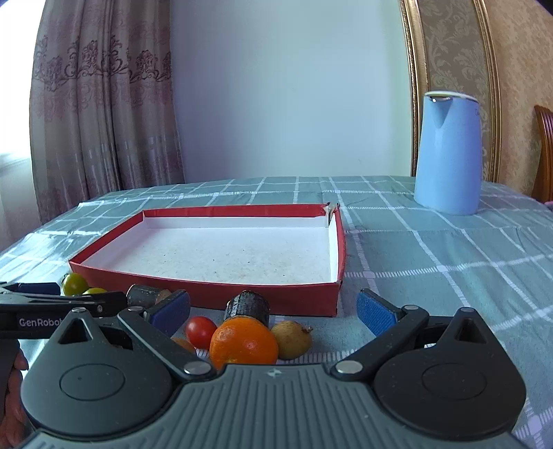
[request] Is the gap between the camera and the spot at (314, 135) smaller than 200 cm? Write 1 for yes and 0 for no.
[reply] 1
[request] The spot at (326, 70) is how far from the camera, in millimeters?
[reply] 963 mm.
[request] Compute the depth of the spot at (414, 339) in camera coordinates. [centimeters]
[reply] 7.3 cm.
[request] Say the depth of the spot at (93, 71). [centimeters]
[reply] 72.2 cm.
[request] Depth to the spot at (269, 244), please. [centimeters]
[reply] 33.5 cm.
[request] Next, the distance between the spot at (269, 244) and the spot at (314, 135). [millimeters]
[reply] 914 mm.
